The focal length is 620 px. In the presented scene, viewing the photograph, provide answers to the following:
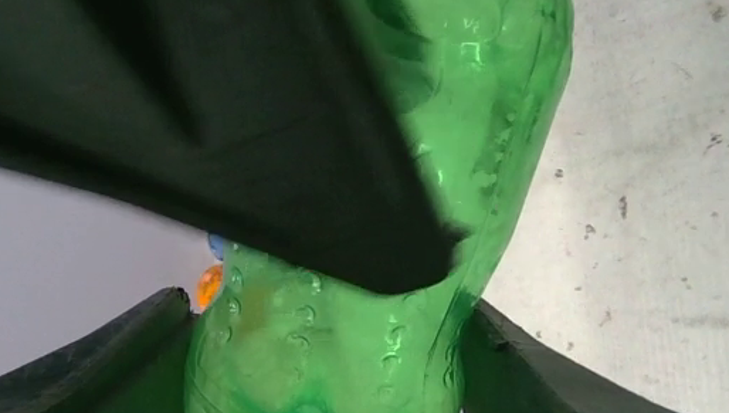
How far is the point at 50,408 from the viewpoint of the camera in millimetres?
75

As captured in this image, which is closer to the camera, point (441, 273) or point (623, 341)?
point (441, 273)

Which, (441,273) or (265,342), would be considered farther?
(265,342)

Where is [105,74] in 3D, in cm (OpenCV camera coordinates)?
(-2.8, -1.4, 6.6)

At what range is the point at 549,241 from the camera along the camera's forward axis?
0.35 metres

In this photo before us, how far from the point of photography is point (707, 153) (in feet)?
0.91

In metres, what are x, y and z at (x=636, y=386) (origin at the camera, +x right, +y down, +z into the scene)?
(0.136, 0.090, 0.307)

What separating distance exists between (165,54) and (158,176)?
1.5 centimetres

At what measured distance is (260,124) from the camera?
6.9 cm

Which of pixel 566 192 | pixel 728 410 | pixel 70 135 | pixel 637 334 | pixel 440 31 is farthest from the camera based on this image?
pixel 566 192

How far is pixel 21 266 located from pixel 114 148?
0.66 m

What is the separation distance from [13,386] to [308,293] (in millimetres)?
47

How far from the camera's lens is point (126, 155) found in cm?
7.1

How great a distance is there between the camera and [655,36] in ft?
0.98

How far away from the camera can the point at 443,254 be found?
78mm

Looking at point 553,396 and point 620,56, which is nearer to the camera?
point 553,396

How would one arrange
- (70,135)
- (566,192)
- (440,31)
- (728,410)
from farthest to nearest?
(566,192), (728,410), (440,31), (70,135)

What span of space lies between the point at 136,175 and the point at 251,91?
18mm

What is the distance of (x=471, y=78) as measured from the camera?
10.1 cm

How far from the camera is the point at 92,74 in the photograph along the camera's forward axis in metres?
0.07

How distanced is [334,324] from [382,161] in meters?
0.04

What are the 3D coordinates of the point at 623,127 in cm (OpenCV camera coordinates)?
(13.0, -4.0, 31.4)

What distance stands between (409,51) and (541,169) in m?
0.28
